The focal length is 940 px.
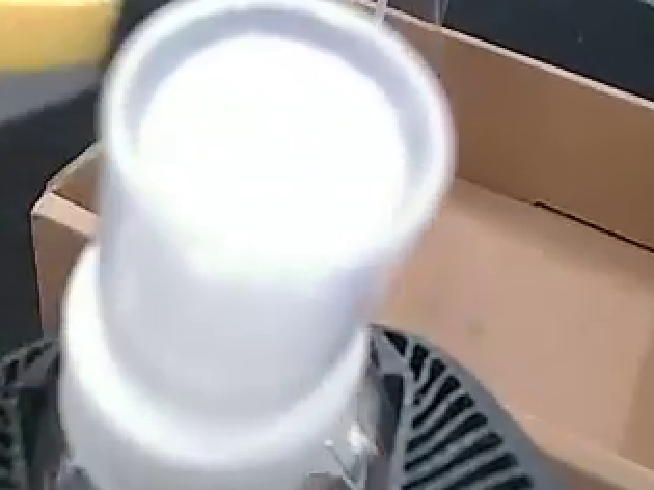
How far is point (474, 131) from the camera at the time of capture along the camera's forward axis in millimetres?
328

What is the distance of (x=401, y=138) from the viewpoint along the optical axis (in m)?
0.081

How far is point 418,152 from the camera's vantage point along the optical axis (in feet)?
0.264

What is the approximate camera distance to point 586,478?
20.1 cm

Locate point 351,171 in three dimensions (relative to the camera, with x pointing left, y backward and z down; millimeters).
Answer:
(-2, -79, -6)

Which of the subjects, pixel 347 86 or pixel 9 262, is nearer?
pixel 347 86

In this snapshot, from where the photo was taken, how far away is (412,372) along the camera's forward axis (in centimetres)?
11.5

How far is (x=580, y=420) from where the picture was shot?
272 millimetres

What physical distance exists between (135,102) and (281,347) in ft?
0.085

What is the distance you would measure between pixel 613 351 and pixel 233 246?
0.240 meters

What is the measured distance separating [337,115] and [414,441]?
4.1cm

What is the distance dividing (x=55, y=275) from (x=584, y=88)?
0.578 feet

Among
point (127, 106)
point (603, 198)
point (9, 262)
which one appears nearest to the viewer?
point (127, 106)

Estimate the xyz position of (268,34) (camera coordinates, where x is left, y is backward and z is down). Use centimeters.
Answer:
(0.5, -8.2, -1.9)

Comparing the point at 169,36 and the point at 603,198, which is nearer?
the point at 169,36

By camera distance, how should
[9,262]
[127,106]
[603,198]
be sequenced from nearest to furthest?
[127,106] → [9,262] → [603,198]

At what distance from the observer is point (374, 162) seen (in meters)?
0.080

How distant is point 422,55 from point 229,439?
0.722 feet

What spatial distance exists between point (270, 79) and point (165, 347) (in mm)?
27

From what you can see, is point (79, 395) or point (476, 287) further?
point (476, 287)

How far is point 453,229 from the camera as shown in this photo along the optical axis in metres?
0.319

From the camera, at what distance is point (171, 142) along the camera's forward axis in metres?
0.079

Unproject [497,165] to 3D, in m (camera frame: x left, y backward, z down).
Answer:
(-0.059, -0.332, -0.028)
